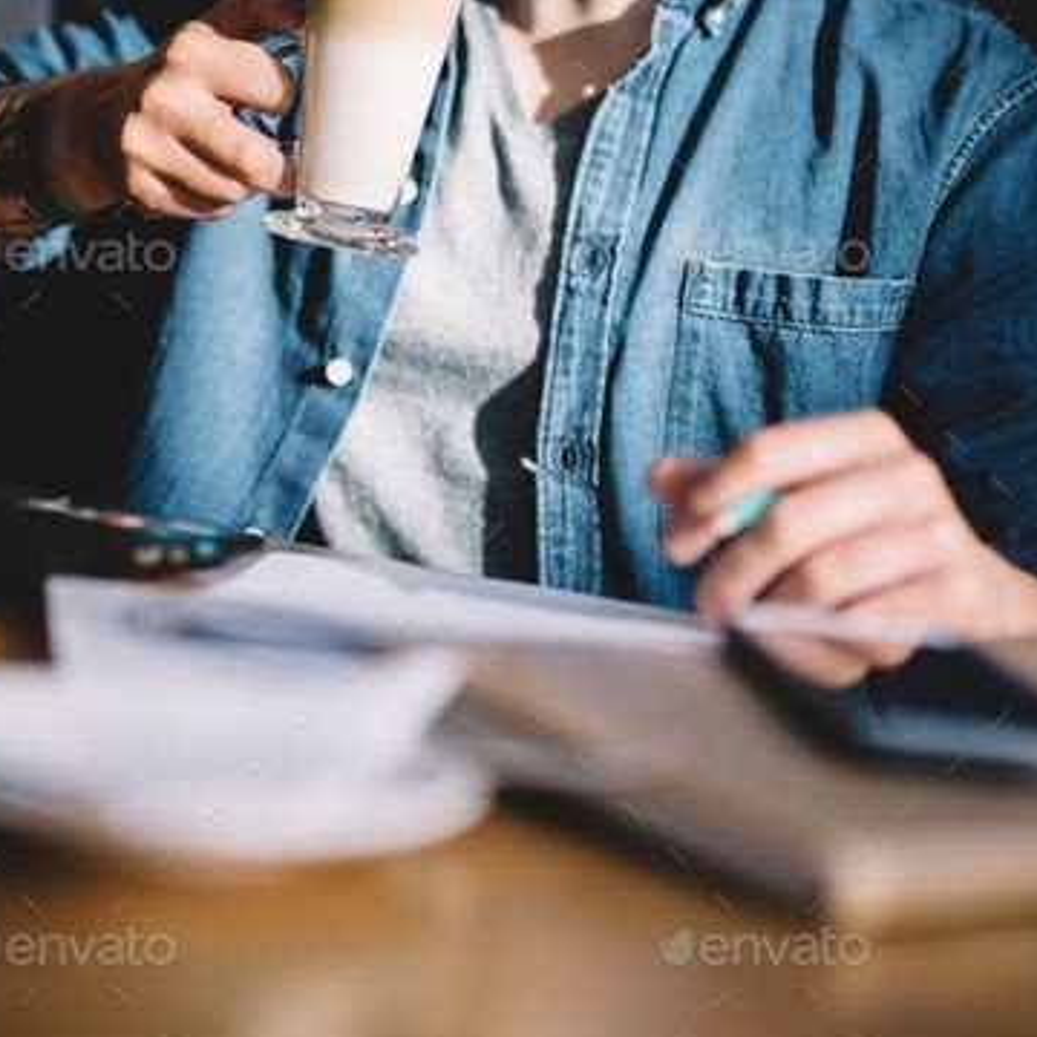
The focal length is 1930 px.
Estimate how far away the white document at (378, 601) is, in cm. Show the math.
Edges: (49, 627), (691, 622)
Physical size ~ 25.9 cm
Apparent size = sqrt((691 - 49)**2 + (627 - 622)**2) = 642 px
Depth = focal length * physical size / apparent size = 1930 * 25.9 / 642 = 77.9 cm
